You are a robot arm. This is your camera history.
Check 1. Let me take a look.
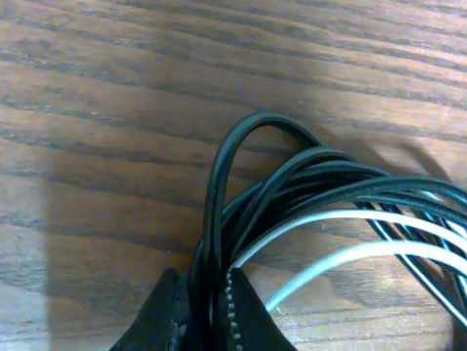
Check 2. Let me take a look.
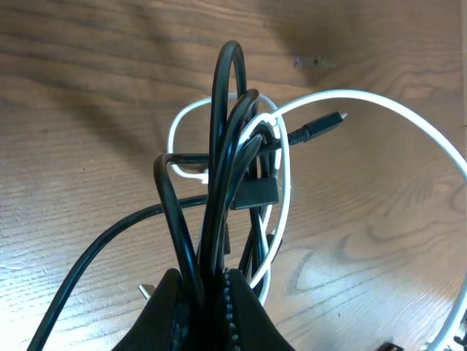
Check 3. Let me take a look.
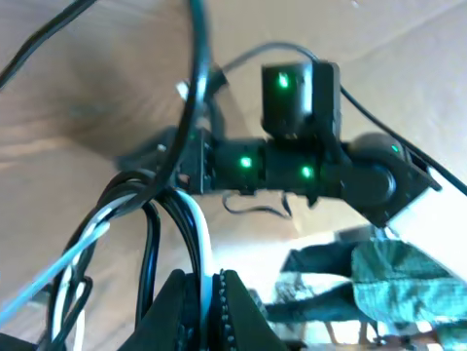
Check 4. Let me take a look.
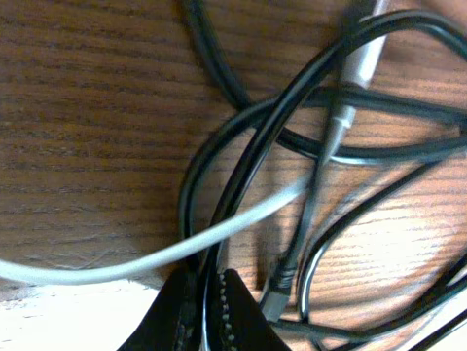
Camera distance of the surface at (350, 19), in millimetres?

80

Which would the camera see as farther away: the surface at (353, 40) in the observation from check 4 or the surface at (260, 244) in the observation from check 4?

surface at (260, 244) in the observation from check 4

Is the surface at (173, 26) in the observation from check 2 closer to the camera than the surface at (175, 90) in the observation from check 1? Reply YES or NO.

NO

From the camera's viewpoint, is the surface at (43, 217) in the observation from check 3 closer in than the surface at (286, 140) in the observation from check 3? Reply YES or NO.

NO

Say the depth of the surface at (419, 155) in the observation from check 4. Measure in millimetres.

105

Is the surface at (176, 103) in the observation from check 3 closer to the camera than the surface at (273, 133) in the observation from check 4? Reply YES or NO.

NO

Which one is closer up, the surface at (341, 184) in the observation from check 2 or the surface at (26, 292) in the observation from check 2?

surface at (26, 292) in the observation from check 2

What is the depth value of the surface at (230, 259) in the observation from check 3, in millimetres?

649

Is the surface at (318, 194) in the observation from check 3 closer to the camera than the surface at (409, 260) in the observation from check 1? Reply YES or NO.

NO

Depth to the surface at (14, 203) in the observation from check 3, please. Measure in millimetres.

335

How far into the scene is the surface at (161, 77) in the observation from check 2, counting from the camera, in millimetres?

259

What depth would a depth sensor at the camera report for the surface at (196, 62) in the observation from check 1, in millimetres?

98

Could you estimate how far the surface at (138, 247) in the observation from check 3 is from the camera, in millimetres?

464

